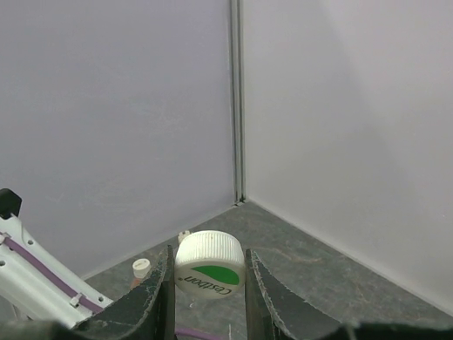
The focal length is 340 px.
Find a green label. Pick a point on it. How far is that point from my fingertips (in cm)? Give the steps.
Where the fingertips would meet: at (213, 257), depth ≈ 14.9 cm
Green label: at (224, 275), depth ≈ 13.3 cm
Forward = object depth - fingertip depth = 13.3 - 14.9 = -1.6 cm
Right of the fingertips ≈ 0.4 cm
Down from the fingertips ≈ 0.5 cm
Distance = sqrt(forward^2 + right^2 + down^2) = sqrt((-1.6)^2 + 0.4^2 + 0.5^2) = 1.7 cm
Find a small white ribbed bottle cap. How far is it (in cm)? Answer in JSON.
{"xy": [211, 257], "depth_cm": 12.6}
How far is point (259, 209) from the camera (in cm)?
110.1
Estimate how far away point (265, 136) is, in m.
1.009
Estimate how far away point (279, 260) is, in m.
0.891
